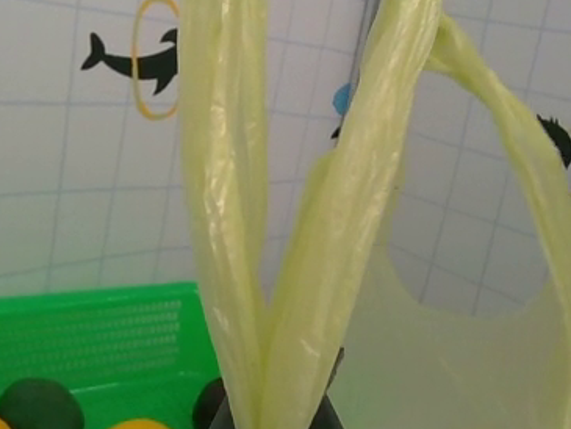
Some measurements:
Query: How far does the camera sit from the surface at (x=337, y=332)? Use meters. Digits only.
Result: 0.078
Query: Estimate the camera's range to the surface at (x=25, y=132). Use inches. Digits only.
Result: 21.3
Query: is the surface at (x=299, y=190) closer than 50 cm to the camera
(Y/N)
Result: N
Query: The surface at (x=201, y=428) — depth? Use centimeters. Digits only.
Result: 55.3
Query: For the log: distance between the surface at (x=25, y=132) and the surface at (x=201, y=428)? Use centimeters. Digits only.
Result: 30.7
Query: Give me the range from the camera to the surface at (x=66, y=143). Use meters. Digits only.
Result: 0.576
